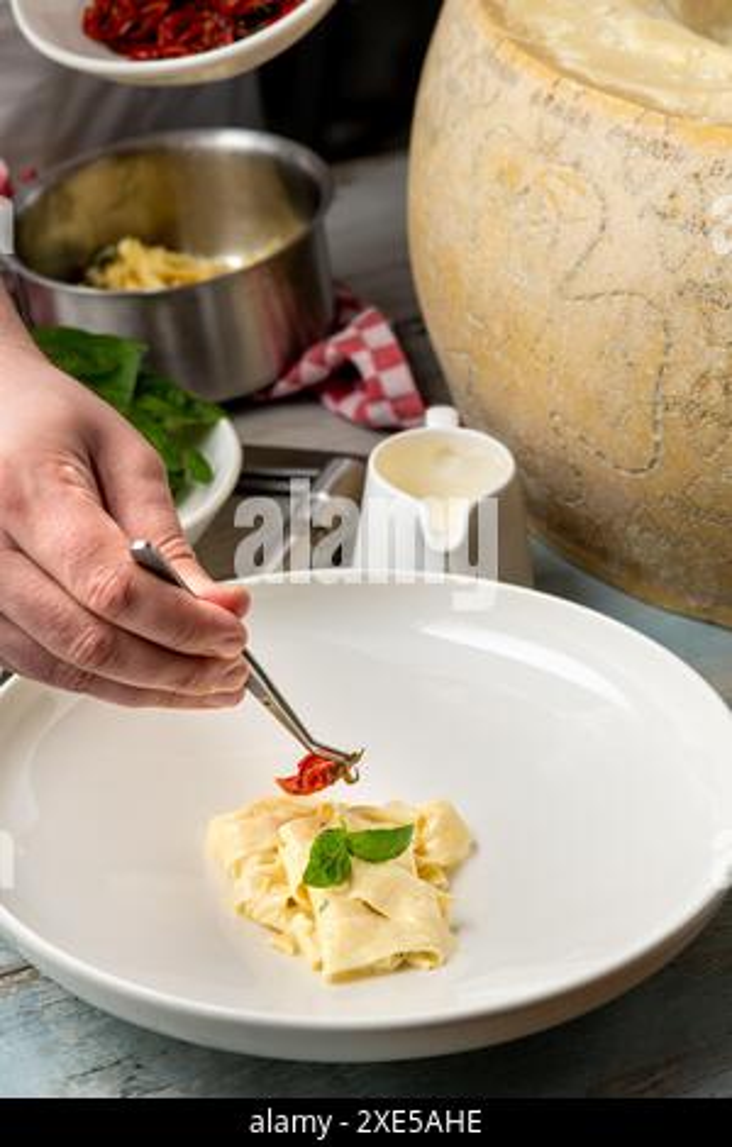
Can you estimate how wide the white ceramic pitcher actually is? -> about 8 centimetres
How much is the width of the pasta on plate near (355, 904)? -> about 9 centimetres
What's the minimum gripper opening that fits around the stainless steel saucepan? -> about 17 centimetres
